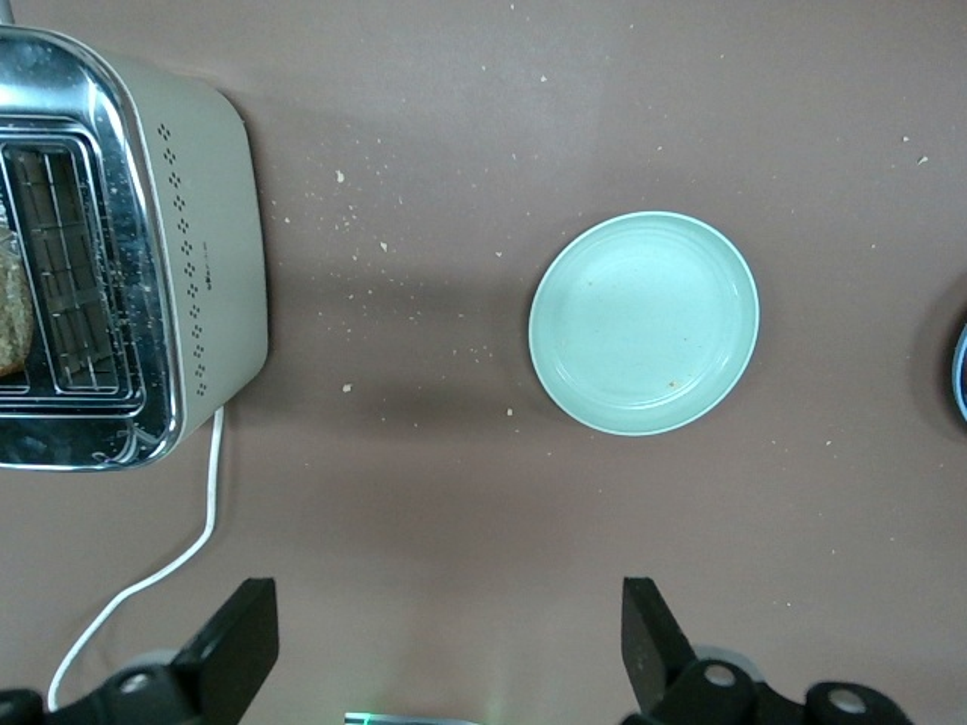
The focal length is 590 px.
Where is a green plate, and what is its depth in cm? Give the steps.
Position in the image: (645, 308)
Opposite edges: (531, 323), (757, 323)
Apparent size = 757 - 531 = 226 px
True size ≈ 19.8 cm
Distance from the camera = focal length · true size / apparent size = 590 · 19.8 / 226 = 51.7 cm
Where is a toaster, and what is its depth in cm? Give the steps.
Position in the image: (136, 328)
Opposite edges: (133, 59), (133, 465)
Apparent size = 465 - 59 = 406 px
True size ≈ 23.9 cm
Distance from the camera = focal length · true size / apparent size = 590 · 23.9 / 406 = 34.7 cm
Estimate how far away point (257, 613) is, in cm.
13.8
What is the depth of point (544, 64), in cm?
45.8
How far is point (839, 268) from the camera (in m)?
0.513
